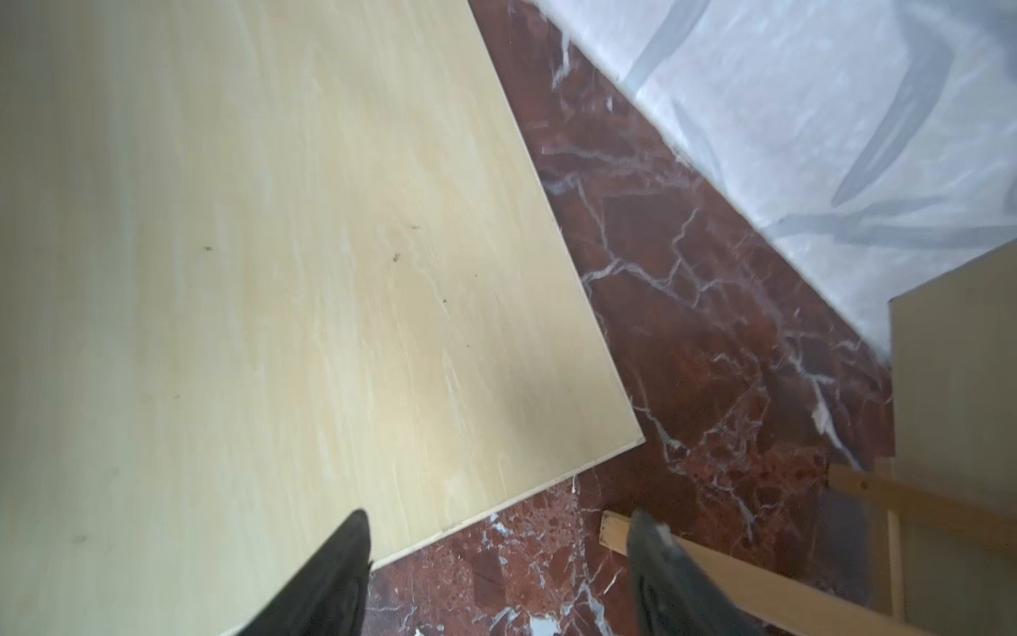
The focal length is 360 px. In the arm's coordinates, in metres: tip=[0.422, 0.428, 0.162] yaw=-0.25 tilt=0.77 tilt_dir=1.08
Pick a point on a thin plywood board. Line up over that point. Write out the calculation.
Thin plywood board: at (298, 325)
Where the gripper would land: (452, 474)
Offset right in the image ≈ -0.089 m
Offset up in the image ≈ 0.073 m
Image right, in the arm's axes = (cos(yaw), sin(yaw)) = (cos(-0.25), sin(-0.25)) = (0.969, -0.247)
Image up, in the arm's axes = (-sin(yaw), cos(yaw)) = (0.247, 0.969)
Move = offset right · image right + offset up · image up = -0.089 · (0.969, -0.247) + 0.073 · (0.247, 0.969) = (-0.068, 0.093) m
New position = tip + move = (0.422, 0.428) + (-0.068, 0.093) = (0.354, 0.521) m
Distance to move = √((-0.068)² + 0.093²) = 0.115 m
Lined up already (within 0.02 m)? 0.115 ≥ 0.02, so no
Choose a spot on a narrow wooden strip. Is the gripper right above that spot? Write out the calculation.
Narrow wooden strip: at (792, 606)
Where the gripper would land: (452, 474)
Offset right in the image ≈ 0.154 m
Offset up in the image ≈ -0.049 m
Image right, in the arm's axes = (cos(yaw), sin(yaw)) = (cos(-0.25), sin(-0.25)) = (0.969, -0.247)
Image up, in the arm's axes = (-sin(yaw), cos(yaw)) = (0.247, 0.969)
Move = offset right · image right + offset up · image up = 0.154 · (0.969, -0.247) + (-0.049) · (0.247, 0.969) = (0.137, -0.086) m
New position = tip + move = (0.422, 0.428) + (0.137, -0.086) = (0.559, 0.342) m
Distance to move = √(0.137² + (-0.086)²) = 0.162 m
Lined up (within 0.02 m)? 0.162 ≥ 0.02, so no
